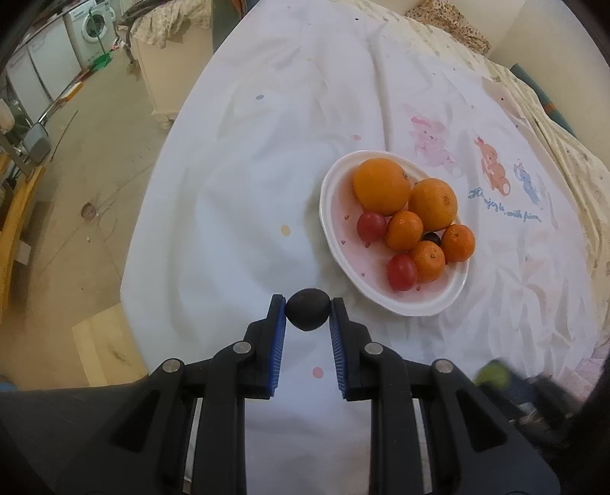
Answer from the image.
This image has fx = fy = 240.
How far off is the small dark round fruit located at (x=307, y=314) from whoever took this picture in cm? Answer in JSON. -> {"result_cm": 11}
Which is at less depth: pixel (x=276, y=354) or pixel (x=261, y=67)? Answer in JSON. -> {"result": "pixel (x=276, y=354)"}
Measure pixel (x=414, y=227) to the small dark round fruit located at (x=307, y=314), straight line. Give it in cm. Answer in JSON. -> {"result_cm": 16}
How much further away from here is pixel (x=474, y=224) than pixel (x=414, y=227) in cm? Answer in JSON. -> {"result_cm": 5}
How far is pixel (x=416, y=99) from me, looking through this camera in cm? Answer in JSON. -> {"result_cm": 36}
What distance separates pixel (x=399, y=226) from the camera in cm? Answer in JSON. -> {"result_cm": 22}
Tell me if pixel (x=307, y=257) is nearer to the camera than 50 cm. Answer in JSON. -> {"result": true}
